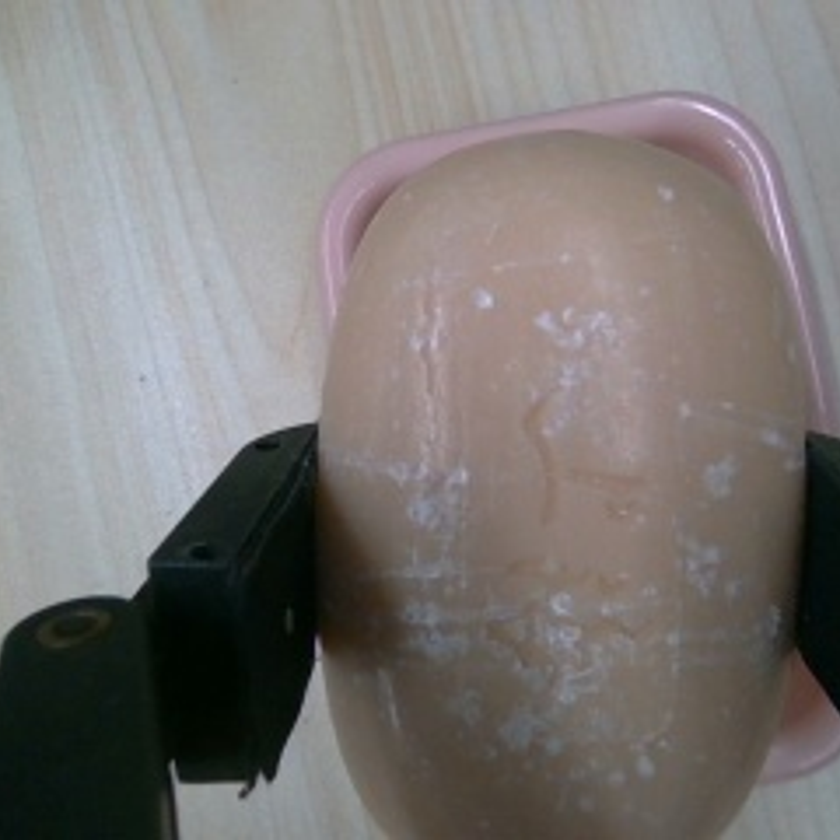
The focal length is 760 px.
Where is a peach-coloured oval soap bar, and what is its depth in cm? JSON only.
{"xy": [565, 407], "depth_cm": 7.2}
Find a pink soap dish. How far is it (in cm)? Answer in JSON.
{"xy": [691, 124], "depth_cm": 13.2}
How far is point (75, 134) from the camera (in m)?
0.172
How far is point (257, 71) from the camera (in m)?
0.171
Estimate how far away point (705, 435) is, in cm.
7.4
